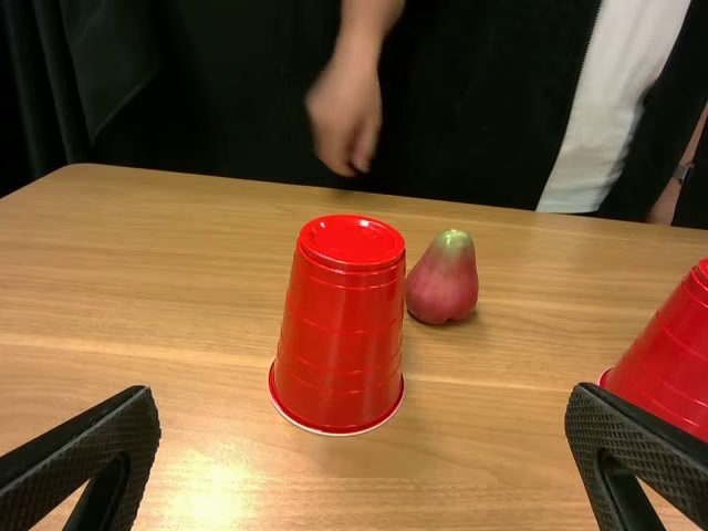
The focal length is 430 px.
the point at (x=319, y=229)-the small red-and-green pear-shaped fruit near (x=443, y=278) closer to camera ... The point at (x=319, y=229).
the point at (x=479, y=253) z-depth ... 489 millimetres.
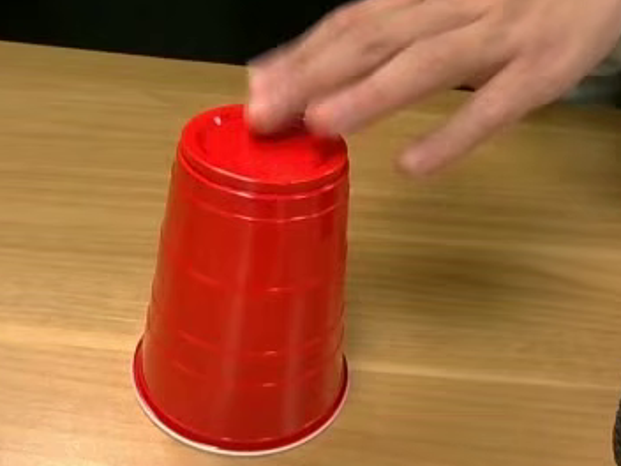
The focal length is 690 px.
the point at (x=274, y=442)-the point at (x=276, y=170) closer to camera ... The point at (x=276, y=170).
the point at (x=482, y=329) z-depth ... 352 millimetres.
